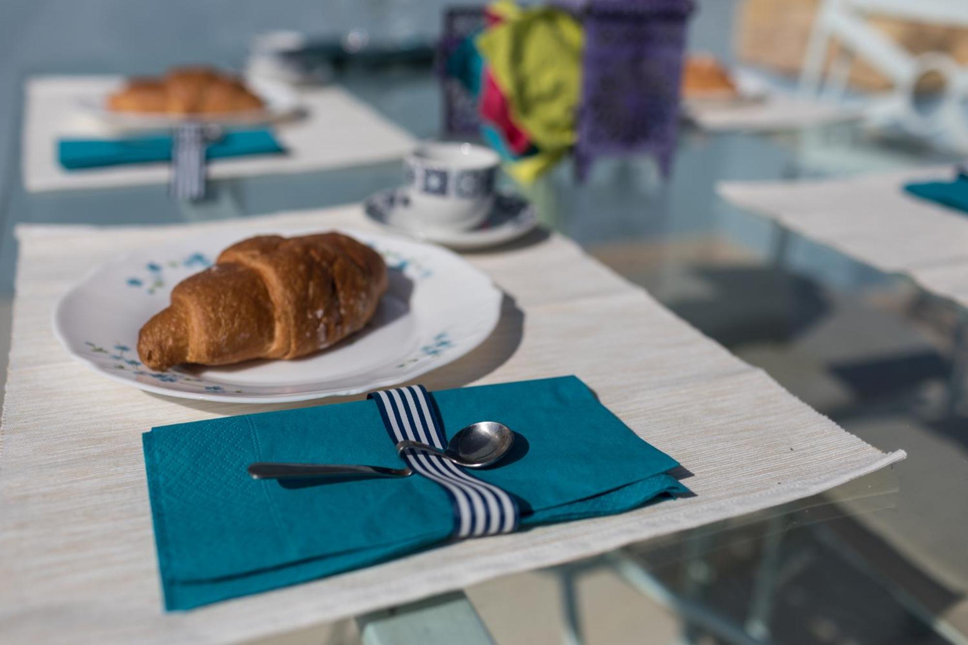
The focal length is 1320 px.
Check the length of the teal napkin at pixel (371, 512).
216 mm

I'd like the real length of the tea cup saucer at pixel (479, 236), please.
112 mm

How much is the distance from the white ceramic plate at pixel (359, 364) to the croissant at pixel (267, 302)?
56 mm

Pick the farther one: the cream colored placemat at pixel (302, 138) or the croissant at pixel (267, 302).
The cream colored placemat

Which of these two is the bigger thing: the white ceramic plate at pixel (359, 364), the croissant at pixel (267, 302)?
The white ceramic plate

